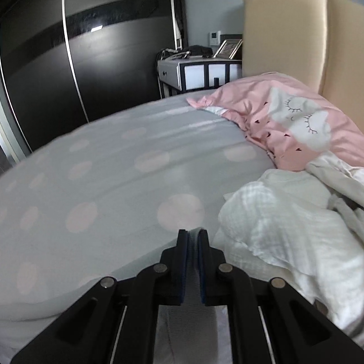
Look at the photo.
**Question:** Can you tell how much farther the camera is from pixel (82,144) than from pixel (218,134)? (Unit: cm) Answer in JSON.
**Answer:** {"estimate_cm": 5.9}

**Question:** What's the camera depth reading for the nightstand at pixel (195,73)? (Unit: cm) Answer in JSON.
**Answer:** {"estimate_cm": 70.9}

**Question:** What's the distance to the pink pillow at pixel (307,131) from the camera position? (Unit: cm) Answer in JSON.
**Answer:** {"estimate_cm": 29.2}

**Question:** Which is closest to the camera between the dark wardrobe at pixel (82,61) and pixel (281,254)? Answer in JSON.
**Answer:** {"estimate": "pixel (281,254)"}

